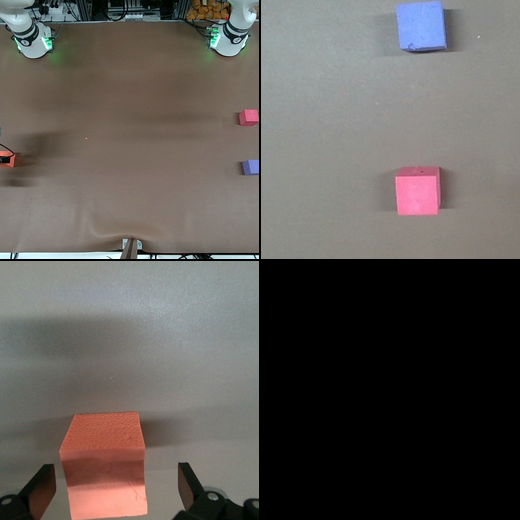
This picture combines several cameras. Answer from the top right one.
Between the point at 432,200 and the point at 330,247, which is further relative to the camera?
the point at 330,247

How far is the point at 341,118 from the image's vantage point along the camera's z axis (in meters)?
0.653

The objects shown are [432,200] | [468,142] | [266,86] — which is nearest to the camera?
[432,200]

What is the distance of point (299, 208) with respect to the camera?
27.02 inches

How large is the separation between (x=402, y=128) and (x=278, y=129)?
0.196m

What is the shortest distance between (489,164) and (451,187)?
0.070m

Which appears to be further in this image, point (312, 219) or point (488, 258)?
point (312, 219)

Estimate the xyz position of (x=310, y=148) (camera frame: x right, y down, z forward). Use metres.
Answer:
(-0.123, 0.032, 0.668)

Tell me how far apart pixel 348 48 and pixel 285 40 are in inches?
3.73

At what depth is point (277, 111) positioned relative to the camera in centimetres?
67.0

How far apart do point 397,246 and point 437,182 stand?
15.4cm

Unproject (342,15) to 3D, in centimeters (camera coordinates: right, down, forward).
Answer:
(-6.7, -16.7, 63.1)

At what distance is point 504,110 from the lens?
60.5cm

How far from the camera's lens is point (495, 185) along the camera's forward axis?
0.622 meters

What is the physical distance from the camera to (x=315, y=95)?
0.655 metres

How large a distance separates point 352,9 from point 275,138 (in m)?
0.233

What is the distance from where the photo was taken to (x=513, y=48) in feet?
1.939

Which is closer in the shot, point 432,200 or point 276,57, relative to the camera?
point 432,200

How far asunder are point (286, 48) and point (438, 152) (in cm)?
27.7

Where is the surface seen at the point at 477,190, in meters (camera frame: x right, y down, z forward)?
(0.138, 0.097, 0.628)

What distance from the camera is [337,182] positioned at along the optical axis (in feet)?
2.192

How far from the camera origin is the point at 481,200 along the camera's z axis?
2.064 ft

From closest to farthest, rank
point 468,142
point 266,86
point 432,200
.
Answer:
point 432,200 < point 468,142 < point 266,86
